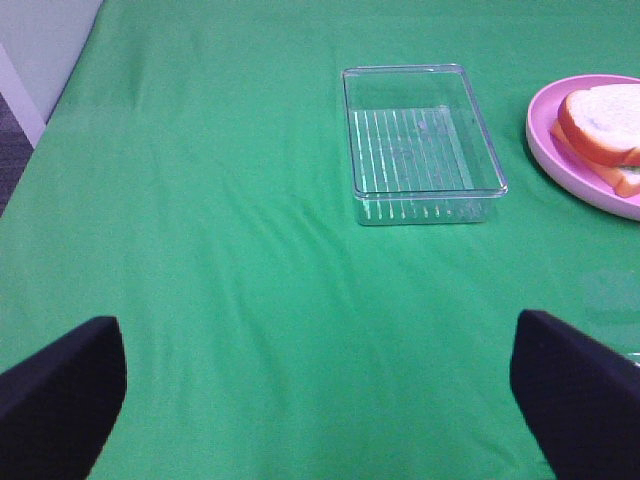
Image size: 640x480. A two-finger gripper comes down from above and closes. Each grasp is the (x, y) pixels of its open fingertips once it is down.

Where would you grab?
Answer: [[448, 148], [504, 153]]

